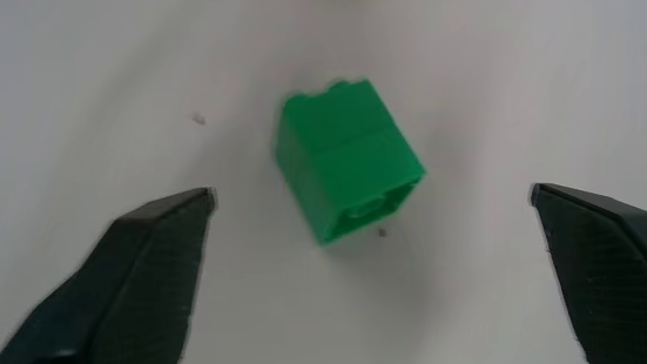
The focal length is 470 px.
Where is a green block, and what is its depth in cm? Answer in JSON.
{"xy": [345, 160], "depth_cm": 13.6}
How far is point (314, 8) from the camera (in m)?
0.201
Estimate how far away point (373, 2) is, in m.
0.209
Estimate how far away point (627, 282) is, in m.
0.070
